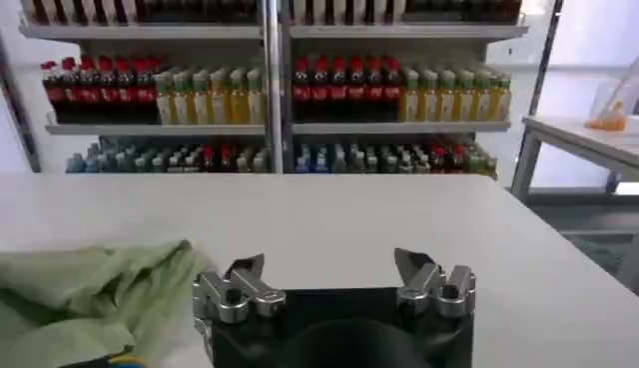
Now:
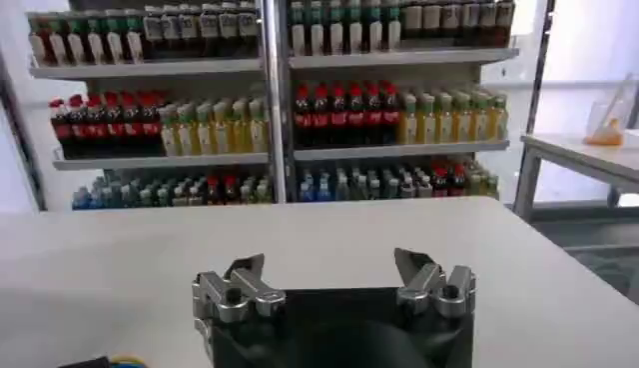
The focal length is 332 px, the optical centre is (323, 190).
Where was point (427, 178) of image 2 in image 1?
[426, 157]
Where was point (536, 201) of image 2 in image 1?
[533, 186]
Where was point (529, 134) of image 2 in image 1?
[531, 116]
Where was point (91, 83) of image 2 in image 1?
[84, 45]
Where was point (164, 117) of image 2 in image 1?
[159, 84]
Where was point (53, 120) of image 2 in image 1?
[45, 82]
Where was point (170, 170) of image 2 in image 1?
[165, 139]
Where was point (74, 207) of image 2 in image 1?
[68, 171]
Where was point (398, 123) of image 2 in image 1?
[399, 100]
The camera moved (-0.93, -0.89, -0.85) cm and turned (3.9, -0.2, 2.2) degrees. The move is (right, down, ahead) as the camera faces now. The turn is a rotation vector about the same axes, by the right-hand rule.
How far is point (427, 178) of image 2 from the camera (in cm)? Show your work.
Match in image 1: (426, 157)
Lens distortion: small
Without the rotation = (426, 157) rotated by (-3.9, 0.2, -2.2) degrees = (426, 176)
Disparity in y = 176 - 178 = -2 px, too small to triangulate
Depth ≈ 142.4 cm
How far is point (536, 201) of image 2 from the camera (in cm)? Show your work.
Match in image 1: (533, 186)
Lens distortion: small
Without the rotation = (533, 186) rotated by (-3.9, 0.2, -2.2) degrees = (535, 201)
Disparity in x = 535 - 536 = -1 px, too small to triangulate
Depth ≈ 222.3 cm
